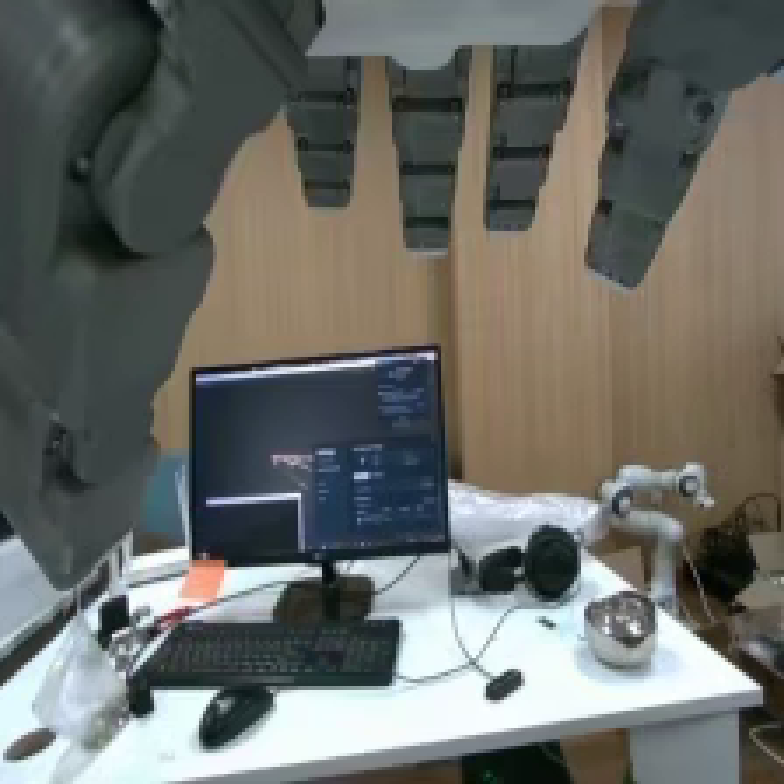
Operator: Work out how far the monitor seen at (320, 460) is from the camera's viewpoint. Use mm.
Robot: 1017mm.
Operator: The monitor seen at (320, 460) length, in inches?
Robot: 21.2in.
